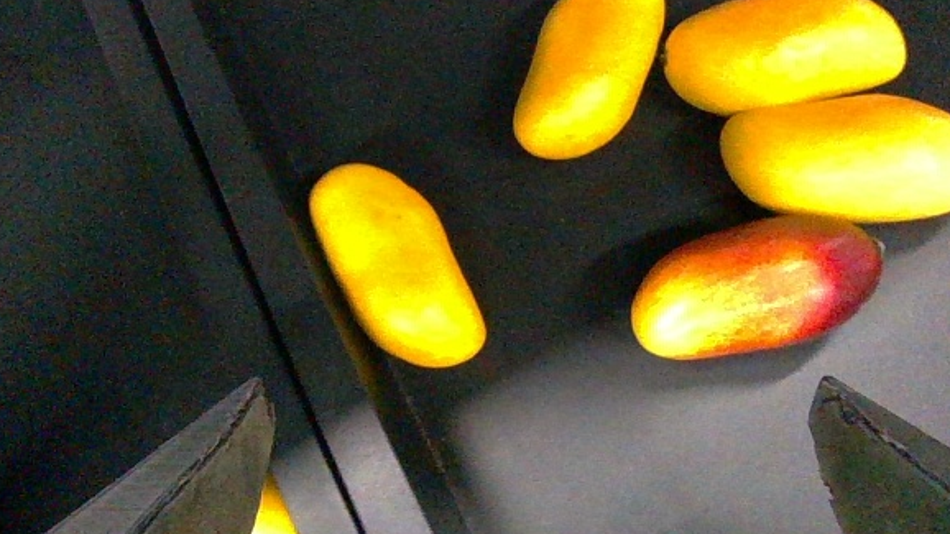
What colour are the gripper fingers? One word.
Grey
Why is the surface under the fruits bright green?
The surface under the fruits isn't green; it is black to grey.
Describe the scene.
Several mango-like fruits lie on a dark surface, most of them yellow and one partly red. A raised dark edge with a narrow gap beside it runs diagonally down the left side. Two grey gripper fingers reach in from the lower corners.
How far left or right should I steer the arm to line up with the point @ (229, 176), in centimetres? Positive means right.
-13.8
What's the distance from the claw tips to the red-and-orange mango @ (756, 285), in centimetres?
22.5
